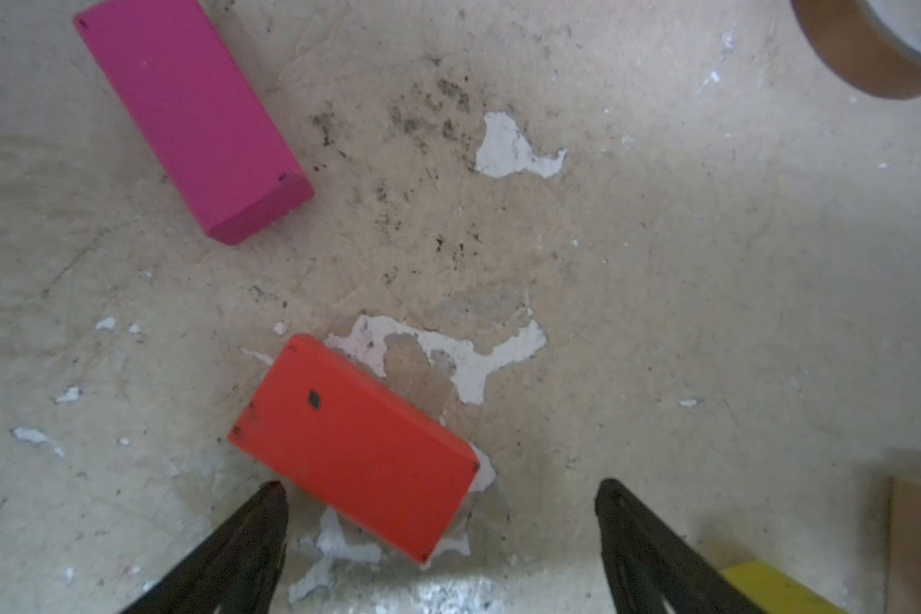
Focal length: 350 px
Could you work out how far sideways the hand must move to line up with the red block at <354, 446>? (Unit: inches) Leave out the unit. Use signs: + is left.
+0.8
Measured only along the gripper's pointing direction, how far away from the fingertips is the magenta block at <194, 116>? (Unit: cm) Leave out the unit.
3.7
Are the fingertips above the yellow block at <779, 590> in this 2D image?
yes
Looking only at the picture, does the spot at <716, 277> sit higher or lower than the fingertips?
higher
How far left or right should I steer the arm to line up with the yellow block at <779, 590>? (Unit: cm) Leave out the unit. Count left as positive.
-10.5
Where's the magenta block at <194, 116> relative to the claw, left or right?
left
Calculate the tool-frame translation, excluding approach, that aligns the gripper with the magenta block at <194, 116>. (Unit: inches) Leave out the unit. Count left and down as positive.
+2.4, -3.5
